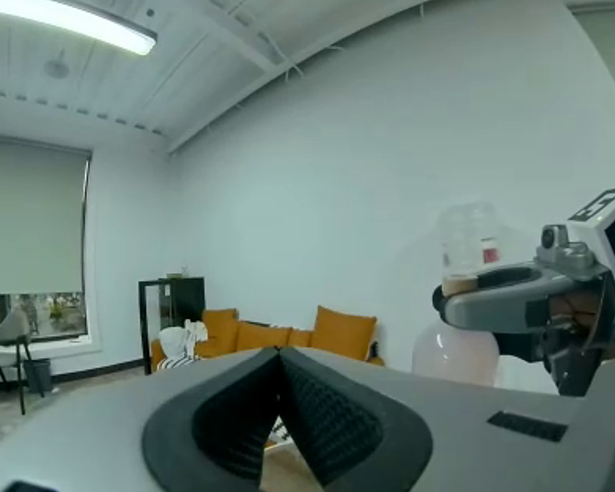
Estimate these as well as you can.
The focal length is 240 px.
**Give the pixel coordinates of a bottle. If it isn't there, say NOT_FOUND.**
(471, 252)

**Of the two, the point at (85, 205) and the point at (154, 181), which is closest to the camera?**
the point at (85, 205)

